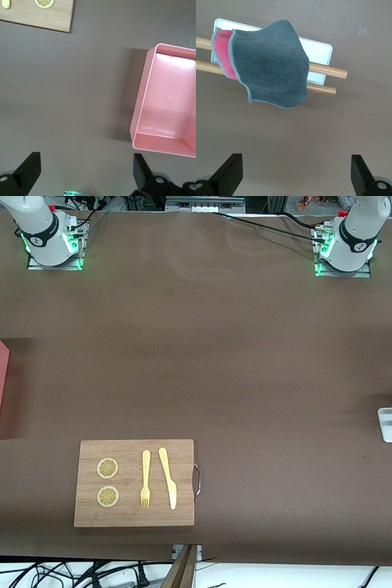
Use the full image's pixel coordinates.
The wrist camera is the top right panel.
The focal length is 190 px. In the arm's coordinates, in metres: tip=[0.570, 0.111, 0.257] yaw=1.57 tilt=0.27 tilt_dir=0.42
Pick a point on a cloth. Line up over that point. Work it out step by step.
Cloth: at (272, 64)
Going straight down, the gripper lands at: (292, 94)
Offset right in the image ≈ -0.027 m
Offset up in the image ≈ 0.059 m
Image right, in the arm's axes = (cos(yaw), sin(yaw)) = (cos(1.57), sin(1.57)) = (0.001, 1.000)
Image up, in the arm's axes = (-sin(yaw), cos(yaw)) = (-1.000, 0.001)
Move = offset right * image right + offset up * image up = -0.027 * (0.001, 1.000) + 0.059 * (-1.000, 0.001) = (-0.059, -0.027) m
New position = tip + move = (0.570, 0.111) + (-0.059, -0.027) = (0.511, 0.084) m
Distance to move = sqrt((-0.059)^2 + (-0.027)^2) = 0.065 m
Lined up before the move (within 0.02 m)? 0.065 >= 0.02, so no
